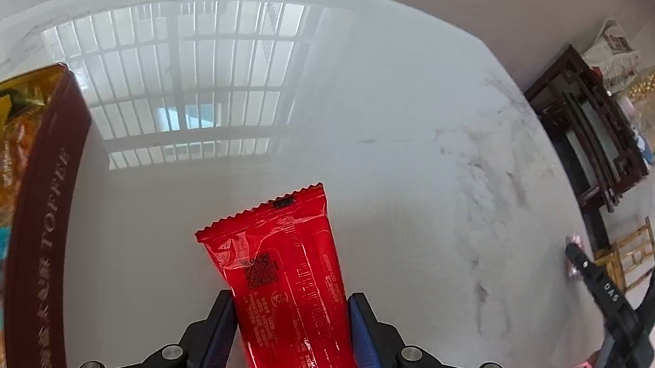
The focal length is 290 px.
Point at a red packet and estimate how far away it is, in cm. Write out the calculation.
Position in the image: (275, 253)
Edges: (242, 336), (345, 299)
Size in the image = √((345 - 242)² + (336 - 299)²) = 109 px
Physical size ≈ 4.4 cm
Distance = focal length × physical size / size in the image = 290 × 4.4 / 109 = 11.7 cm
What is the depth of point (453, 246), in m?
0.182
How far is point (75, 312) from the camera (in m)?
0.116
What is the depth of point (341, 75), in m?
0.227
